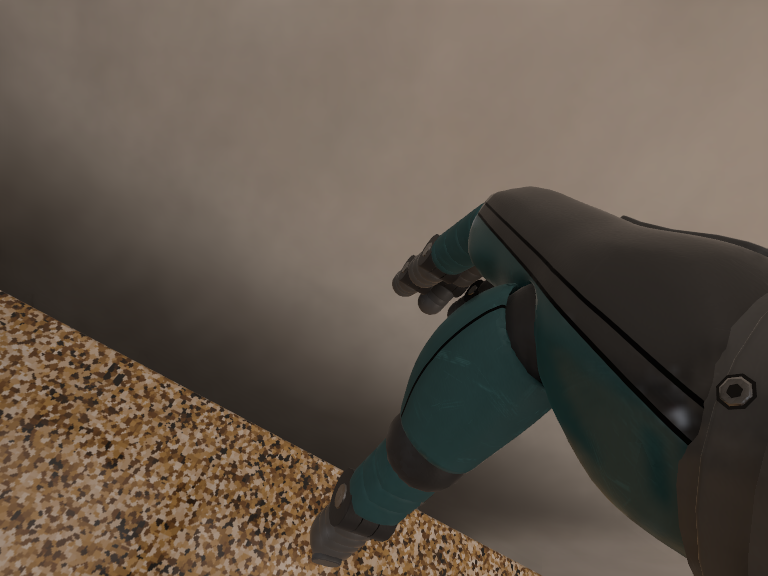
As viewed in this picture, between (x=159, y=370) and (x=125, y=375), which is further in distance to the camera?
(x=159, y=370)

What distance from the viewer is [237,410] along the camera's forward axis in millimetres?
1128

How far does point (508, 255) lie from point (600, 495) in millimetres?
990

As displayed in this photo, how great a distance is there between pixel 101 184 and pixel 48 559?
0.505 metres

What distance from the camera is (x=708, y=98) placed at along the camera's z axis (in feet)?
1.143

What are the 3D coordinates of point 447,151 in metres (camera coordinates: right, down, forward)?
(0.066, -0.142, 0.445)

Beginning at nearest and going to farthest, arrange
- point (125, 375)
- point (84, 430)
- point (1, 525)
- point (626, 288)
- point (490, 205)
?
point (626, 288) → point (490, 205) → point (1, 525) → point (84, 430) → point (125, 375)

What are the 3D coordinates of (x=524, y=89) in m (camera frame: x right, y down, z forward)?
(0.125, -0.177, 0.383)

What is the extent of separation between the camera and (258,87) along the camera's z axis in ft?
1.492

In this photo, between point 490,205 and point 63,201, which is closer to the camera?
point 490,205

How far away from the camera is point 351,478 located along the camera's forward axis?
12.8cm

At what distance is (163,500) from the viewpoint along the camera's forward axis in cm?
38.0

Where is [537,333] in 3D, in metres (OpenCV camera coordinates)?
(0.028, 0.008, 0.079)

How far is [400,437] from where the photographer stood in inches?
4.30

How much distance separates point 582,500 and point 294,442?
71.9 centimetres

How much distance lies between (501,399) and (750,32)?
391 millimetres

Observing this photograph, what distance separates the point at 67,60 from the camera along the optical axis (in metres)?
0.500

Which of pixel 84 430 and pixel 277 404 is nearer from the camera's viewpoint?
pixel 84 430

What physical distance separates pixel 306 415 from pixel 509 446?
18.39 inches

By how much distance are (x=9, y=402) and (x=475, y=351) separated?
0.436 m

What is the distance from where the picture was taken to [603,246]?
0.247 feet

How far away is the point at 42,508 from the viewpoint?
338 mm

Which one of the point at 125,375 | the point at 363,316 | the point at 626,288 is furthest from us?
the point at 363,316
